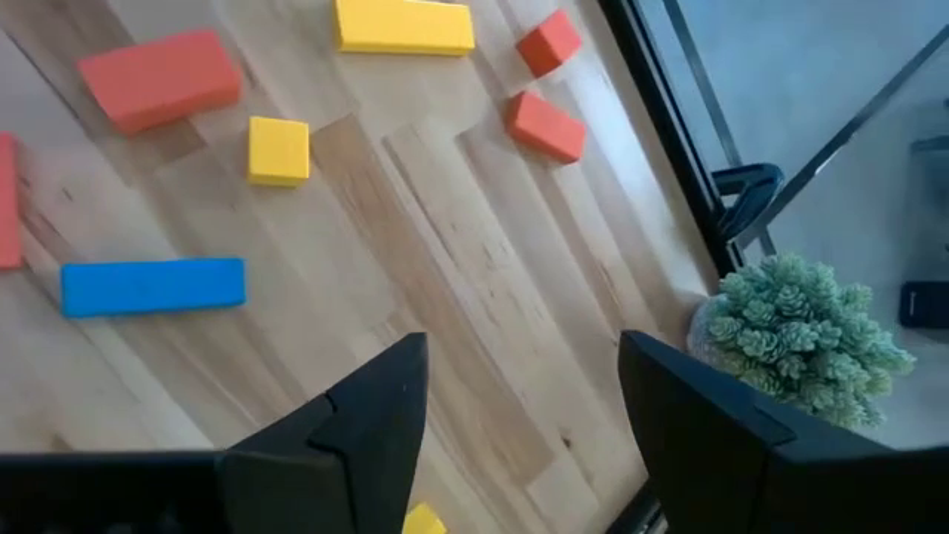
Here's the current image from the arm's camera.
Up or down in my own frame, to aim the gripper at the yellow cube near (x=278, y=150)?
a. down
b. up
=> b
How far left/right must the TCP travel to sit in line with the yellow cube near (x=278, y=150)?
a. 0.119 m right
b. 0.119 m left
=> b
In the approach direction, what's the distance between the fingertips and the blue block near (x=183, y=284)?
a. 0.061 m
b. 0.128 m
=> b
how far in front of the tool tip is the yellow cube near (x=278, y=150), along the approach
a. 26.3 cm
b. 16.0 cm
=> b
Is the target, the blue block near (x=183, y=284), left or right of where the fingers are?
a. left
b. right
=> a
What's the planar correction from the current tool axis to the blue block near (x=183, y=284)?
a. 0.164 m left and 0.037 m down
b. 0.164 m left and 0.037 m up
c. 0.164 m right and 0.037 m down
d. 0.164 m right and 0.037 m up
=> a
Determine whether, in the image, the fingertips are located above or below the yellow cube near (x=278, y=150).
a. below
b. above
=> a
